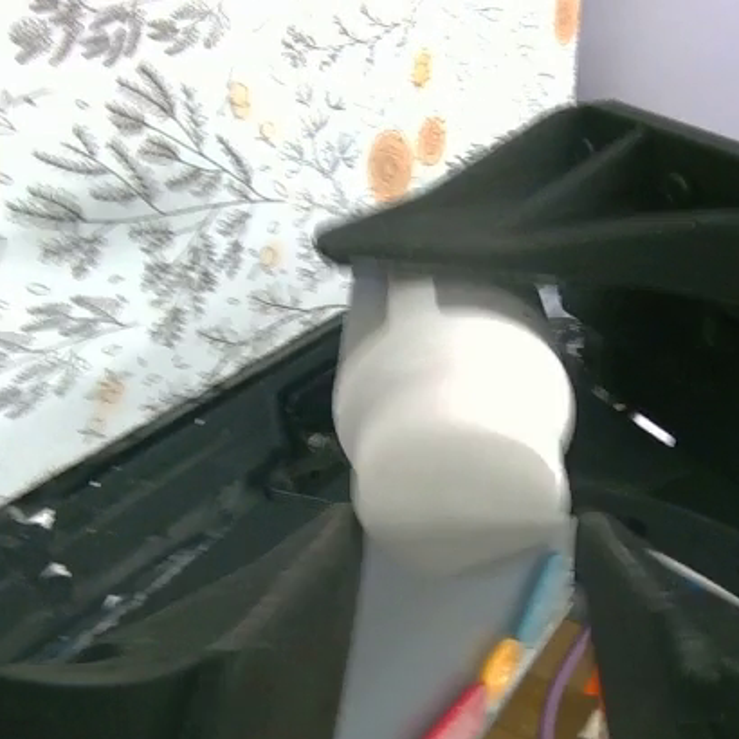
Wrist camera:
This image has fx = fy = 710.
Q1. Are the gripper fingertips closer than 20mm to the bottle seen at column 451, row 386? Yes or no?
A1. No.

